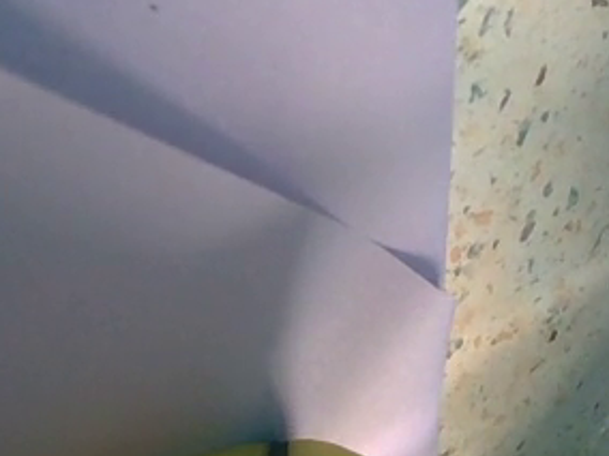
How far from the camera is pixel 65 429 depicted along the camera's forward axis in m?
0.071

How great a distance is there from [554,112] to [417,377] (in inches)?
1.46

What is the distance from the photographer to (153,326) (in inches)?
2.85

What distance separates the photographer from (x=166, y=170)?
0.217ft

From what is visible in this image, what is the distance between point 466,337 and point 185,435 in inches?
1.84

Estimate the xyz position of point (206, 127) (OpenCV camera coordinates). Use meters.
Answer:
(-0.008, -0.008, 0.067)

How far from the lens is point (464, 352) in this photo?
0.115 metres

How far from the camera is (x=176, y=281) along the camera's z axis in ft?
0.236

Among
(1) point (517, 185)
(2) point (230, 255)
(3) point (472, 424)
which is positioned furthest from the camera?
(3) point (472, 424)

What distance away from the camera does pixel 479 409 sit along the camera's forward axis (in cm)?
12.6

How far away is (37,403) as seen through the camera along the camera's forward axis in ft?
0.222

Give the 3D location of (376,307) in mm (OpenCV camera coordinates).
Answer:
(8, 9, 93)

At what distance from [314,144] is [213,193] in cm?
1.1

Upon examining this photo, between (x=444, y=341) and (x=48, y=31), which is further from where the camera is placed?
(x=444, y=341)

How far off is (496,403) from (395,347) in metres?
0.038

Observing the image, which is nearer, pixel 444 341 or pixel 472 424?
pixel 444 341

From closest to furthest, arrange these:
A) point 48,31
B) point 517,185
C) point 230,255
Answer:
point 48,31
point 230,255
point 517,185

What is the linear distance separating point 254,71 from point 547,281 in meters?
0.071

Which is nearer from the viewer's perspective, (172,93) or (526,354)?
(172,93)

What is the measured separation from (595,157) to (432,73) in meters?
0.044

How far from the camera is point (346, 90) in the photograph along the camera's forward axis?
7.6 cm

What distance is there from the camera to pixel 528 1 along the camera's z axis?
9.0cm

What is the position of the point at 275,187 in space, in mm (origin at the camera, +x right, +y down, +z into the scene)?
(-3, -4, 75)
